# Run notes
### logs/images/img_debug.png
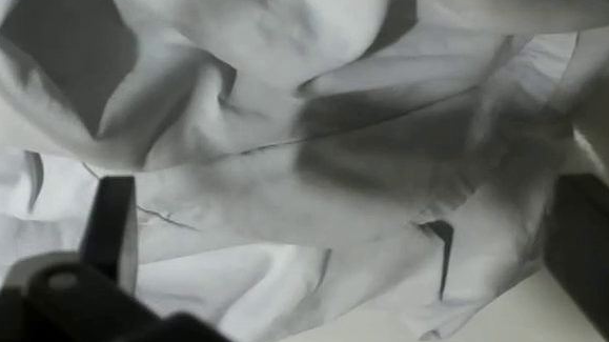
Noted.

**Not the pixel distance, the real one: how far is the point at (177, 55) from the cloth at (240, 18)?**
3.5 centimetres.

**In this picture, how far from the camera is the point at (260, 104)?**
26.7 centimetres.

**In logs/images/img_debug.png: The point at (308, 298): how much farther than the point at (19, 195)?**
6.5 centimetres.

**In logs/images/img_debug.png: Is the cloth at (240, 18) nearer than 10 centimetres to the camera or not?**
No.

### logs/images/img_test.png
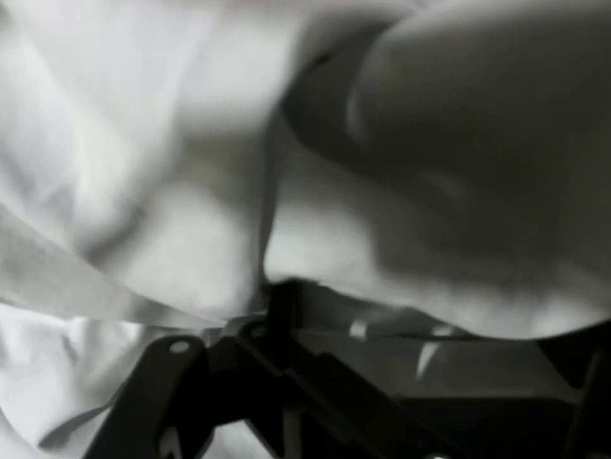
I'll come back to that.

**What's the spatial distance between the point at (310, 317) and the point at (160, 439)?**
5.7 centimetres.

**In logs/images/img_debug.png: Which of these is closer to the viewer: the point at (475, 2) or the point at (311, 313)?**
The point at (475, 2).

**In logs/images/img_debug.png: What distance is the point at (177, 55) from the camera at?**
25.5 centimetres.

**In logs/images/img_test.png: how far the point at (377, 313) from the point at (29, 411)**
11.8 centimetres.

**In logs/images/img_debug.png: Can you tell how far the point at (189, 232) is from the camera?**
29.7 centimetres.

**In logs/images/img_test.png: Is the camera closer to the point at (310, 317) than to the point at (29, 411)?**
Yes.

